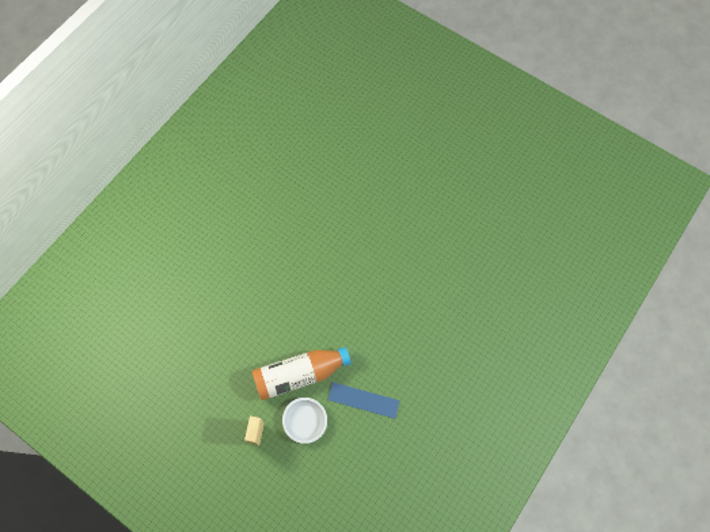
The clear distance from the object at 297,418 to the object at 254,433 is 3.1 cm.
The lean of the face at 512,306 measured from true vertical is 90 deg.
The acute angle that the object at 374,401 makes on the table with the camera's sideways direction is 14 deg.
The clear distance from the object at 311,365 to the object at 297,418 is 1.6 cm.
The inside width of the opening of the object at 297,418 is 6.5 cm.
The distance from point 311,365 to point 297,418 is 9.6 cm.
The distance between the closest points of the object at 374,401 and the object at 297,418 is 1.8 cm.
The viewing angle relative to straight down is 21 deg.
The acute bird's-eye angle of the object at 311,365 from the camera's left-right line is 20 deg.
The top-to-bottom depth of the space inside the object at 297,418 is 1.6 cm.
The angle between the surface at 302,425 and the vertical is 90 deg.
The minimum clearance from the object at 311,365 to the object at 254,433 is 3.3 cm.
